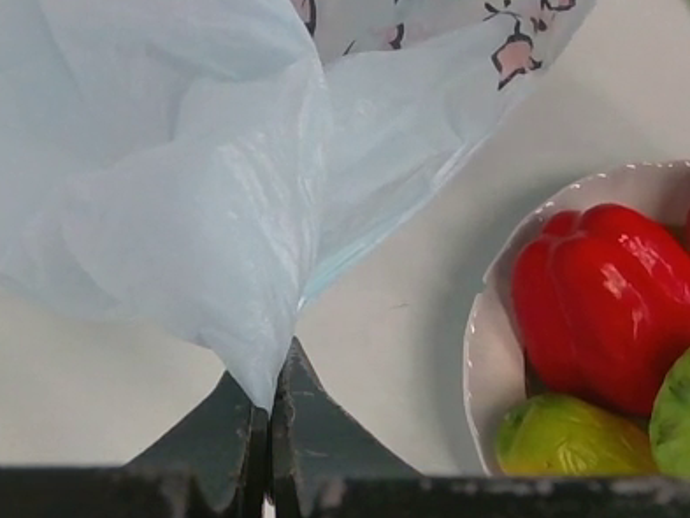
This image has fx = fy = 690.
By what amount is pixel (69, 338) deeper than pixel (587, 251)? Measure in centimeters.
4.7
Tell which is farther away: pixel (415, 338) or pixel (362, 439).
pixel (415, 338)
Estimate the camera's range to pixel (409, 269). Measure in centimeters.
36.8
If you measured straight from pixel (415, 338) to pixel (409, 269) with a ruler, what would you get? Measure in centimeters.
3.6
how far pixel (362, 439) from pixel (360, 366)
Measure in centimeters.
26.7
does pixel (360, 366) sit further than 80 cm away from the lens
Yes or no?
No.
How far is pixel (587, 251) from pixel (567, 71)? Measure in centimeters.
15.0
